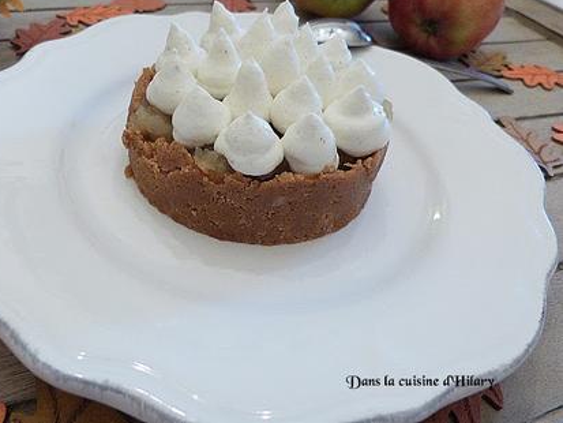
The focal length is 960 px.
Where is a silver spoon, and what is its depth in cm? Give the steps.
Pixel: (366, 40)
Opposite edges: (311, 21), (510, 89)
Size in the image = sqrt((510 - 311)^2 + (89 - 21)^2) = 210 px
Actual size ≈ 10.5 cm
Depth = focal length * actual size / size in the image = 960 * 10.5 / 210 = 48.0 cm
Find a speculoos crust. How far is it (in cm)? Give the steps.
Pixel: (243, 194)
Opposite edges: (128, 167), (357, 213)
Size in the image = sqrt((357 - 128)^2 + (213 - 167)^2) = 234 px
Actual size ≈ 8.8 cm
Depth = focal length * actual size / size in the image = 960 * 8.8 / 234 = 36.1 cm
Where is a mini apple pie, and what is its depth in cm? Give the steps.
Pixel: (256, 130)
Opposite edges: (128, 122), (387, 141)
Size in the image = sqrt((387 - 128)^2 + (141 - 122)^2) = 260 px
Actual size ≈ 9.8 cm
Depth = focal length * actual size / size in the image = 960 * 9.8 / 260 = 36.2 cm
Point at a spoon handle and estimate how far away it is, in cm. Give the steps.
Pixel: (469, 74)
Opposite edges: (420, 59), (511, 88)
Size in the image = sqrt((511 - 420)^2 + (88 - 59)^2) = 96 px
Actual size ≈ 4.8 cm
Depth = focal length * actual size / size in the image = 960 * 4.8 / 96 = 48.0 cm
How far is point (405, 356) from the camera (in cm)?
31.8
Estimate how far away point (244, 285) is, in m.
0.34
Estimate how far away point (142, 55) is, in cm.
44.3
